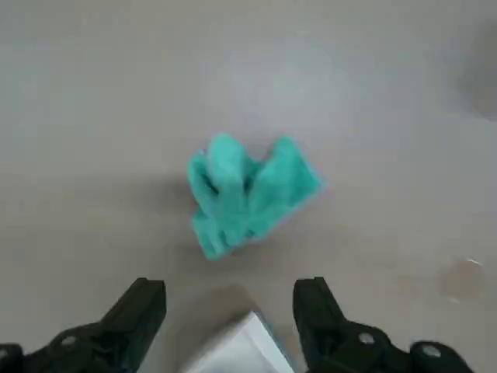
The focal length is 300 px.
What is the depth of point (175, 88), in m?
0.304
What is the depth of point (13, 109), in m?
0.309
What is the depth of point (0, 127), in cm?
31.2
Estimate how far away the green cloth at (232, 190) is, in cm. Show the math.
Physical size ≈ 12.2 cm
Edges: (192, 218), (297, 147)
Size in the image = sqrt((297 - 192)^2 + (218 - 147)^2) = 127 px
Depth = focal length * physical size / size in the image = 300 * 12.2 / 127 = 28.8 cm
